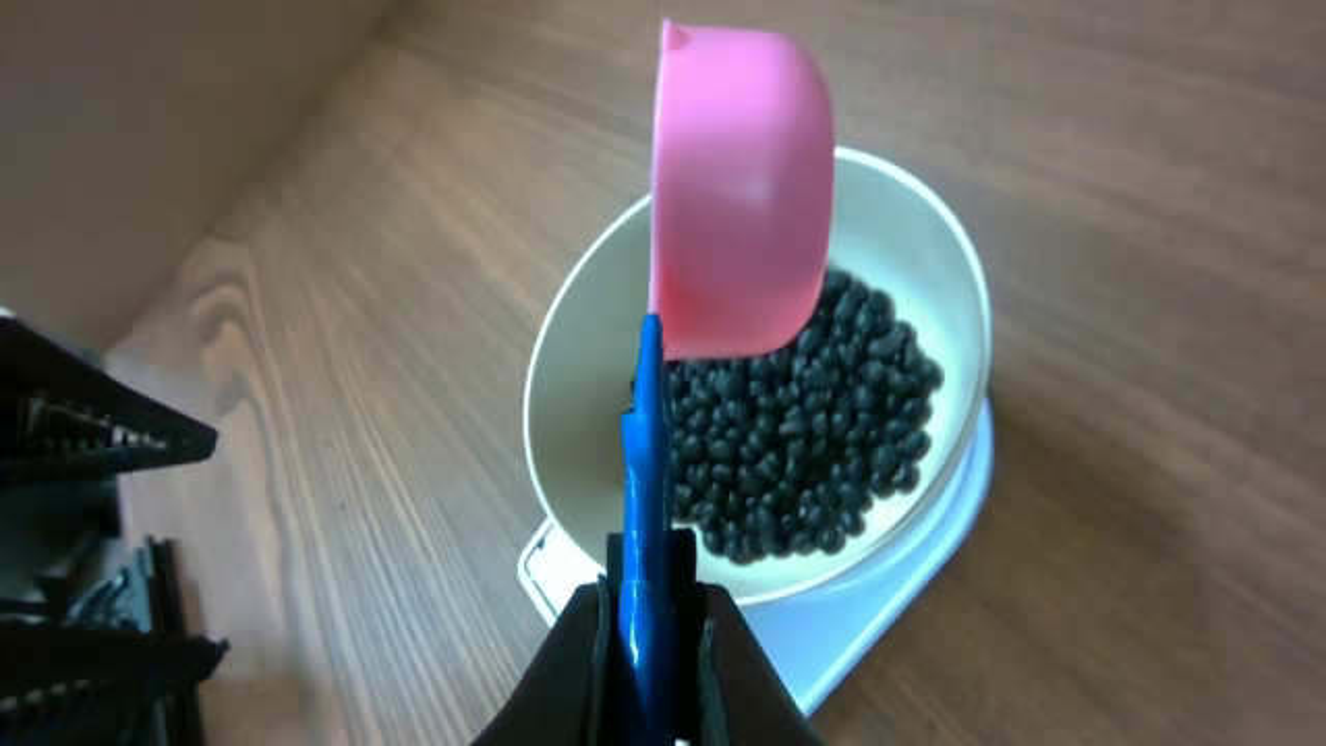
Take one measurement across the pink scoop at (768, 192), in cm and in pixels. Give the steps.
True size ≈ 3.6 cm
Edge pixels: (653, 189), (832, 195)
Size in the image = √((832 − 653)² + (195 − 189)²) = 179 px
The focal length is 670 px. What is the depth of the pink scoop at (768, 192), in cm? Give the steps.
Distance from the camera = focal length × true size / size in the image = 670 × 3.6 / 179 = 13.5 cm
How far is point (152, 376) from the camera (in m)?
0.72
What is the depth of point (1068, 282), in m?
0.28
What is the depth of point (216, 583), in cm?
50.4
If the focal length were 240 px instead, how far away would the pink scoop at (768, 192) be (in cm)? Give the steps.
Distance from the camera = focal length × true size / size in the image = 240 × 3.6 / 179 = 4.8 cm
